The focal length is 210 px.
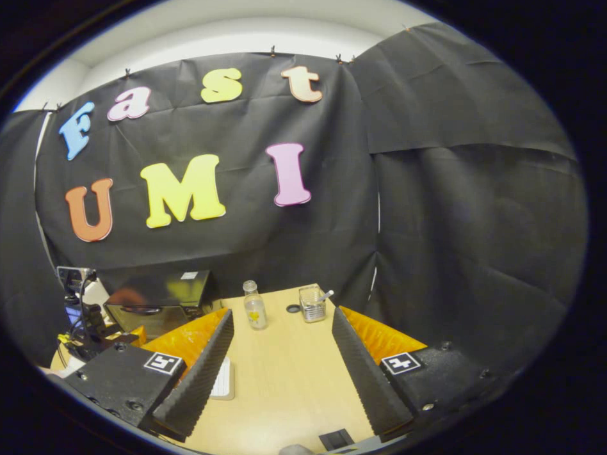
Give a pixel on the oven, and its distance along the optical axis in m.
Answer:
(157, 298), 0.419 m

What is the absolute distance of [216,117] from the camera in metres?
0.721

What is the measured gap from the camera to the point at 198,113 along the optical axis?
2.266 ft

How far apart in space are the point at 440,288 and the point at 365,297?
530mm

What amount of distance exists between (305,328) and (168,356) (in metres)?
0.598

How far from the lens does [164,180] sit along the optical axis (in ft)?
2.311

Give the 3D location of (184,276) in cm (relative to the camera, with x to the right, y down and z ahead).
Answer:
(-39.0, 18.2, 57.0)

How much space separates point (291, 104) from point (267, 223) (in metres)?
0.653

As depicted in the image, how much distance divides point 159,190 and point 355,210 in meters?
0.916

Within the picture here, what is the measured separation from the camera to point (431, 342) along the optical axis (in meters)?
0.643

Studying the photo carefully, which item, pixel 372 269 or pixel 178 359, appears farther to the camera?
pixel 372 269

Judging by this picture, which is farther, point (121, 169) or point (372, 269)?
point (372, 269)

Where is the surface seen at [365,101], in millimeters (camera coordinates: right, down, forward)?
(350, -756, 854)

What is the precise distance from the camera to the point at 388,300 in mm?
968

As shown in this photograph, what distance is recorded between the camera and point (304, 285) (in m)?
0.963

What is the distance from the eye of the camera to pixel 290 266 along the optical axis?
0.925 metres

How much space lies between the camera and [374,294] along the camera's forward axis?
1.087 meters
